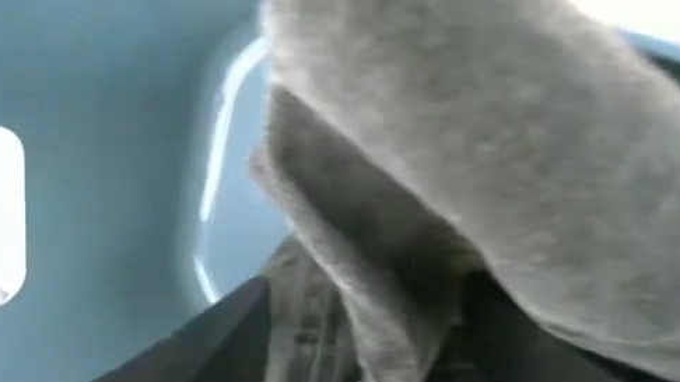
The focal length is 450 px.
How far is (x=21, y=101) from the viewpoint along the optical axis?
0.125 metres

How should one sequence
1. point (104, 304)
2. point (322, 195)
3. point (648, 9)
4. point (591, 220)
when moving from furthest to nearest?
point (104, 304)
point (648, 9)
point (322, 195)
point (591, 220)

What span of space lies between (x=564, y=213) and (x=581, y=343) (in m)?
0.020

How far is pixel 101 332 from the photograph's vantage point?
7.19 inches

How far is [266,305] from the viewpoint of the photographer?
0.097 meters

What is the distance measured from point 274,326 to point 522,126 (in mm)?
75

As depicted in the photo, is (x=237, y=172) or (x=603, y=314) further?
(x=237, y=172)

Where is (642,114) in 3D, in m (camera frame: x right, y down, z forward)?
(0.043, -0.011, 0.066)

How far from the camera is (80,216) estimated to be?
0.526ft

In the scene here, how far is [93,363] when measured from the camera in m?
0.181

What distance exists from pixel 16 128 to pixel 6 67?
1.9 centimetres

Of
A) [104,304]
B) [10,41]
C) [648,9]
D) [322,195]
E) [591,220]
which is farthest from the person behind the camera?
[104,304]

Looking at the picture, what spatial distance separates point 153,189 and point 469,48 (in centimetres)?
15.5

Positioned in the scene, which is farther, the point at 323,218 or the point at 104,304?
the point at 104,304

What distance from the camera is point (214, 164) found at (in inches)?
7.52

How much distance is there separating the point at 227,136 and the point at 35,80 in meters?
0.072

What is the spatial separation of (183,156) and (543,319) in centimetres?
15.5

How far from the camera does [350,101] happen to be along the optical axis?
70 mm

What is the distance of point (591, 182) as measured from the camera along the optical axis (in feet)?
0.218

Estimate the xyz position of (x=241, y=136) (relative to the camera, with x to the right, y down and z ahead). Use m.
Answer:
(-0.040, -0.022, 0.183)

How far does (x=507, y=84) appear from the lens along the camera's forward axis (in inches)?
2.57

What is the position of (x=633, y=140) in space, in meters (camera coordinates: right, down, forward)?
(0.041, -0.007, 0.066)

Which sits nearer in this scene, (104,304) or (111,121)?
(111,121)
